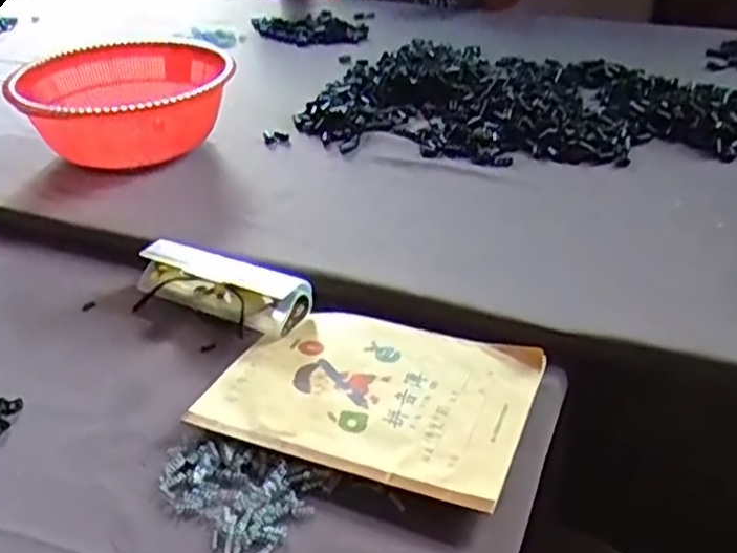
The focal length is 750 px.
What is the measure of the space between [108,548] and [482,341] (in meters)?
0.289

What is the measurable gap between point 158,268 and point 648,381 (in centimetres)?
40.6

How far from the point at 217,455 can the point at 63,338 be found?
19.8 cm

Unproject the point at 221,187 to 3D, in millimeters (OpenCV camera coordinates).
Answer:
(-159, -96, 807)

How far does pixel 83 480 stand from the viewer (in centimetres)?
47.1

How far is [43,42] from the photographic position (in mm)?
1403

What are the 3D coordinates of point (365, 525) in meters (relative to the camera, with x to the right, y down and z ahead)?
(-0.002, 0.144, 0.432)

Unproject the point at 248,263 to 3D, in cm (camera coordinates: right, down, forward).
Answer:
(-9.7, -1.0, 60.3)

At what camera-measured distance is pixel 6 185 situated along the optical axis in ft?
2.639

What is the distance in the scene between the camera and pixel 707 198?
2.418 feet

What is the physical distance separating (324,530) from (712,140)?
2.027ft

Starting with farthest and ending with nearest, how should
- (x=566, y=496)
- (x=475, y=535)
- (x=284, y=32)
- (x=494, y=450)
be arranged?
(x=284, y=32) → (x=566, y=496) → (x=494, y=450) → (x=475, y=535)

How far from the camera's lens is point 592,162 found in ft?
2.598

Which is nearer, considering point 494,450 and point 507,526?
point 507,526

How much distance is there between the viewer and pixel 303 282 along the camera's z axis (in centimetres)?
58.3

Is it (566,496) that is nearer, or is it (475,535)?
(475,535)

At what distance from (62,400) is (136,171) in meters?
0.362

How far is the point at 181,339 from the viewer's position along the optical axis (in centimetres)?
58.1

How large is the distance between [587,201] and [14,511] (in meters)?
0.610

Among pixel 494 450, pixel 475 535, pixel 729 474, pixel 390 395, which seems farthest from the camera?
pixel 729 474

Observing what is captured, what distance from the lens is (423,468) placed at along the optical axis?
450 millimetres

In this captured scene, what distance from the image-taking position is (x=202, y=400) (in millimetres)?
507

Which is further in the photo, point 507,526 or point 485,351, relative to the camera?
point 485,351
